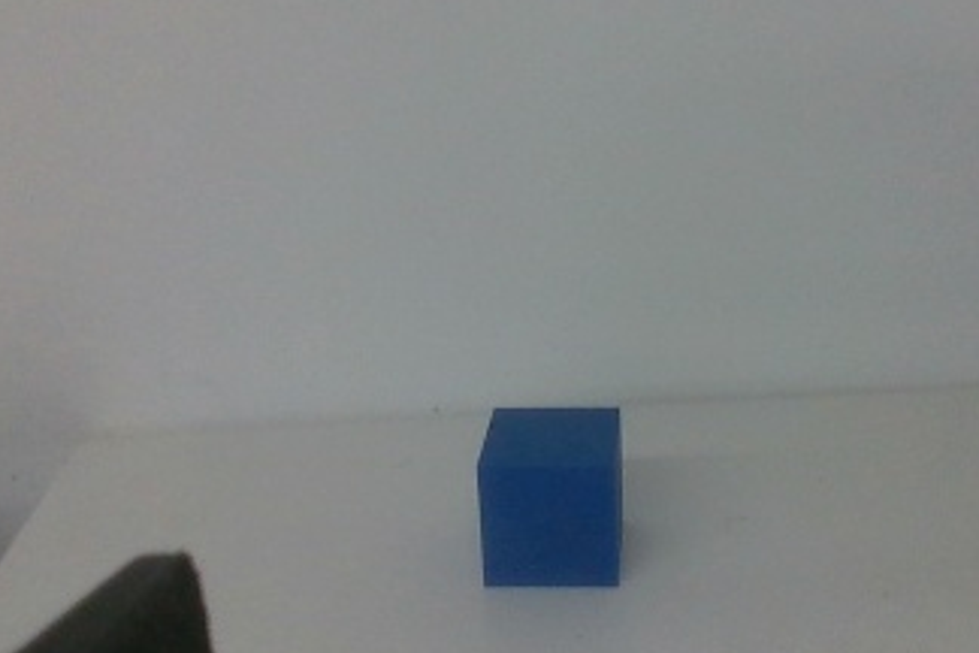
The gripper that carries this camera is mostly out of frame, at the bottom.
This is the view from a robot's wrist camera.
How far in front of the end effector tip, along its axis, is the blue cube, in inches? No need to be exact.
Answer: 13 inches
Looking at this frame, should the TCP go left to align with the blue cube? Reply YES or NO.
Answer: YES
